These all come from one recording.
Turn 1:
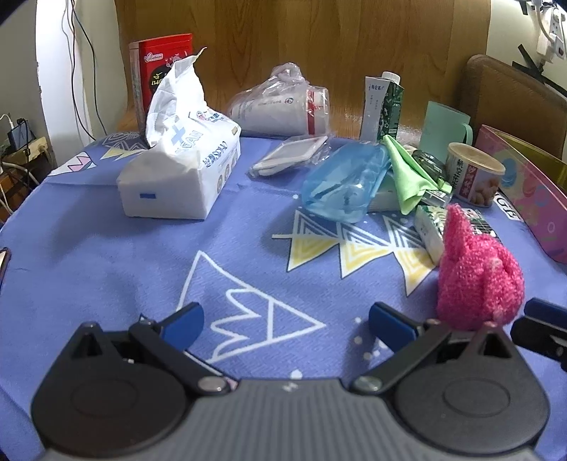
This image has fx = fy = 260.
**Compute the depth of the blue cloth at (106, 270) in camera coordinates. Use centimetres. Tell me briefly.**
Close to 17.2cm.

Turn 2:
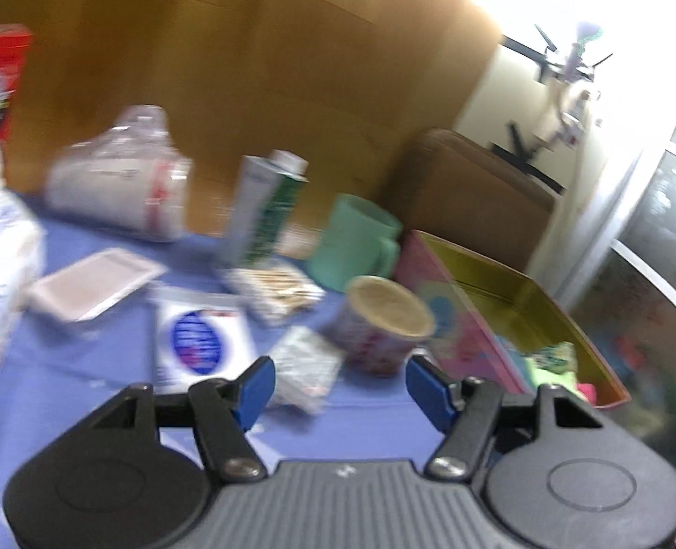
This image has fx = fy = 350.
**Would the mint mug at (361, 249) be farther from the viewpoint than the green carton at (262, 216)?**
Yes.

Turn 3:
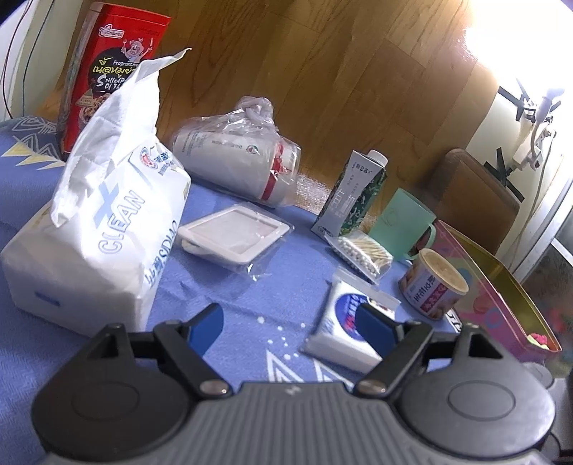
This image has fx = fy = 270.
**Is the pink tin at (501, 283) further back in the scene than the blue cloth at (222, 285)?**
Yes.

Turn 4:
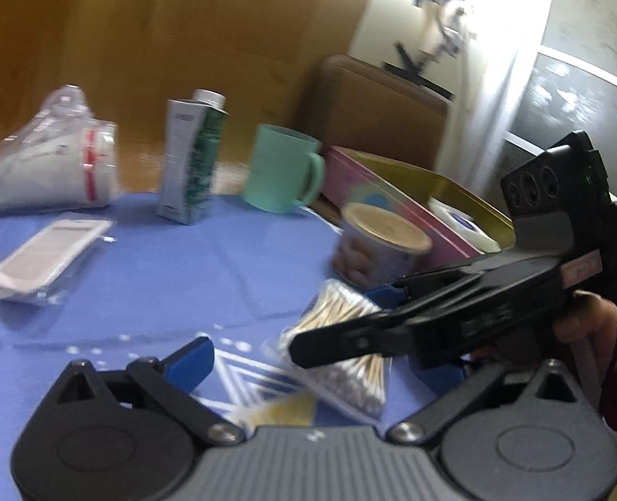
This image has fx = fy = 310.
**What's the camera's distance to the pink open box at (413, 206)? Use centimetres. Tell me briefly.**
About 31.9cm from the camera.

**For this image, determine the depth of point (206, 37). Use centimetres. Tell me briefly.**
Roughly 31.9cm.

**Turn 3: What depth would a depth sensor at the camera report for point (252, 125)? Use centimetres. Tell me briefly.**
Point (252, 125) sits about 32.4cm away.

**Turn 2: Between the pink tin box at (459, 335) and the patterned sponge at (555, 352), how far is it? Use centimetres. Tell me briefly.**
Straight line: 16.3cm.

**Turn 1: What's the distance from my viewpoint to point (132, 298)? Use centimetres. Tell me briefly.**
Looks like 15.5cm.

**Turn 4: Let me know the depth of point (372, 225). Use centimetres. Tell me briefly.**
The camera is 27.3cm from point (372, 225).

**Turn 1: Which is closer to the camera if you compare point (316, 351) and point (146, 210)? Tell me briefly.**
I'd say point (316, 351).

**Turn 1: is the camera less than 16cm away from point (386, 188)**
No.

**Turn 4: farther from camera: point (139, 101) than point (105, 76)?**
Yes.

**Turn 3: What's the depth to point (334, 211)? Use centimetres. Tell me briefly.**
Approximately 33.5cm.

